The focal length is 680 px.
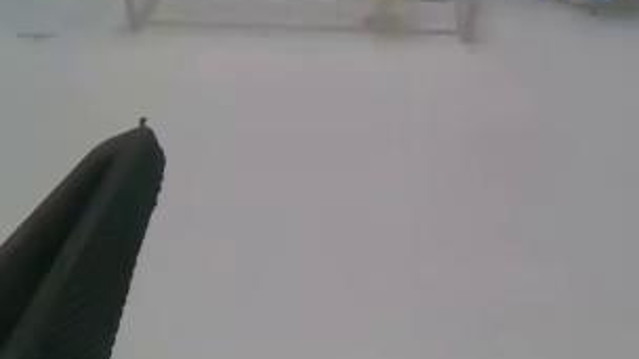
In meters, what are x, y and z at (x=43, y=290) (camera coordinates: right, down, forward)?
(-0.032, 0.013, 0.081)

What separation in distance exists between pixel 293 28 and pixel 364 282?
22.9 centimetres

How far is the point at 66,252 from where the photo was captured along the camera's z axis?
0.283 ft

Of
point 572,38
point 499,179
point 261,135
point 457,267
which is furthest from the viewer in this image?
point 572,38

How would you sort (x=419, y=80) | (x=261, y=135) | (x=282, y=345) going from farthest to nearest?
(x=419, y=80), (x=261, y=135), (x=282, y=345)

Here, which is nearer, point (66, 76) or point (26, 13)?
point (66, 76)

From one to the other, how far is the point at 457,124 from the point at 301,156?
0.310 ft

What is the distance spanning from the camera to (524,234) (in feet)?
1.092

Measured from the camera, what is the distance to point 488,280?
1.023 feet

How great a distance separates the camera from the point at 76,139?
39.3cm

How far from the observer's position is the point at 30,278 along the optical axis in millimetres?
85

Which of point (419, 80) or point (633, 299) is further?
point (419, 80)

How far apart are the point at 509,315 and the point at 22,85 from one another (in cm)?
32.4

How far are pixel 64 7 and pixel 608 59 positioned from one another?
0.387m

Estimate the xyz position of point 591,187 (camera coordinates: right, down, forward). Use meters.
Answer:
(0.146, 0.005, 0.355)

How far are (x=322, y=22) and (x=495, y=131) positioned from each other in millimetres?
158

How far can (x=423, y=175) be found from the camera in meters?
0.366

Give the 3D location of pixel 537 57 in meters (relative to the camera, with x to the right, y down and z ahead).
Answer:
(0.147, -0.082, 0.451)

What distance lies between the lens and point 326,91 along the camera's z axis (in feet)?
1.392

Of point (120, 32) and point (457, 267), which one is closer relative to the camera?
point (457, 267)

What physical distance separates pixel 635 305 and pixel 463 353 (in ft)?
0.281

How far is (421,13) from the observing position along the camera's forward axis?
0.490 m

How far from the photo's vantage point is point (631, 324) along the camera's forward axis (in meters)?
0.291
